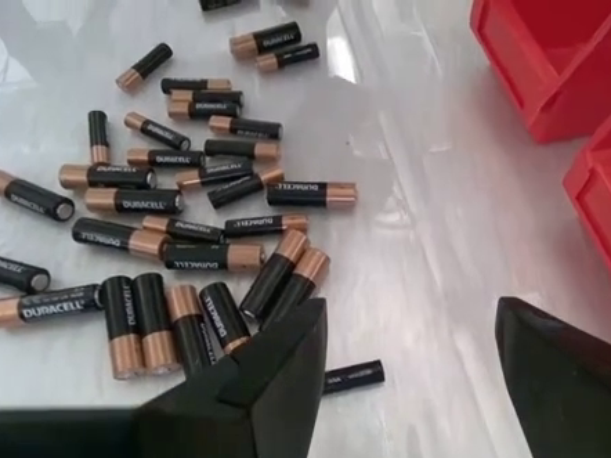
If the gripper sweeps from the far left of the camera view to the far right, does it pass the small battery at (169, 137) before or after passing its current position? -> before
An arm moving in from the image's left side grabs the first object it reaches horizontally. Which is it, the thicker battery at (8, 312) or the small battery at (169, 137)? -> the thicker battery
